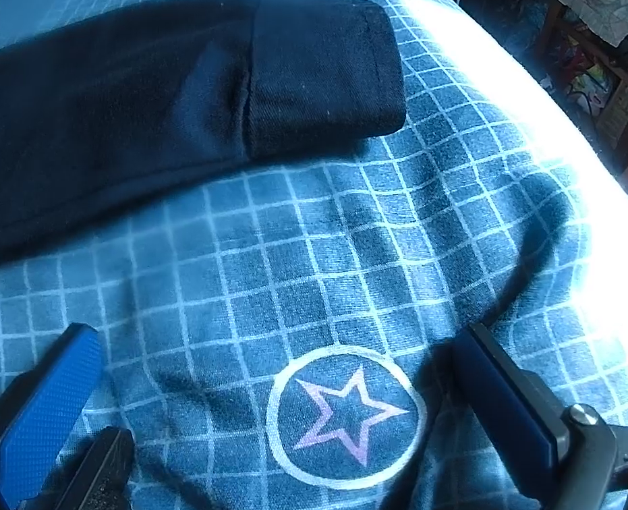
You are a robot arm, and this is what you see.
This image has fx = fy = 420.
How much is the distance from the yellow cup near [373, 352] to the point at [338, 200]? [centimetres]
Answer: I can't spot any yellow cup.
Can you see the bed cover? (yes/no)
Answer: Yes.
